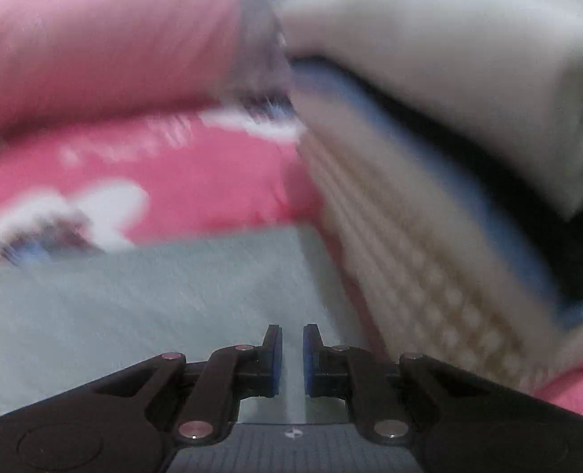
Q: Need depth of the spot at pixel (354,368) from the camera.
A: Estimated at 8.1 cm.
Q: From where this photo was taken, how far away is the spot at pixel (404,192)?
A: About 14.0 cm.
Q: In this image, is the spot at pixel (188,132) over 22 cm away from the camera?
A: Yes.
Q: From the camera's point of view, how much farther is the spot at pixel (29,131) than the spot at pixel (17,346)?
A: Roughly 24.9 cm.
